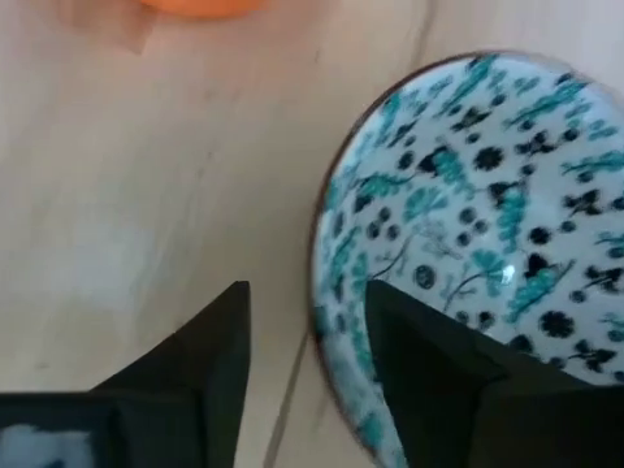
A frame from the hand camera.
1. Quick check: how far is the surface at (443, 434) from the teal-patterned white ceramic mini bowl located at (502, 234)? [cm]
Roughly 10.9 cm.
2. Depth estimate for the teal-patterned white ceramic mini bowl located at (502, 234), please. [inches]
Roughly 6.4 in.
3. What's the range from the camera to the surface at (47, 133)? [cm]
Roughly 12.9 cm.
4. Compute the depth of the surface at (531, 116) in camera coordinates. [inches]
Roughly 5.3 in.
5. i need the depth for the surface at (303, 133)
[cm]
Roughly 15.8 cm.
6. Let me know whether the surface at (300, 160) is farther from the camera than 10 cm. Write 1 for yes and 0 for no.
1
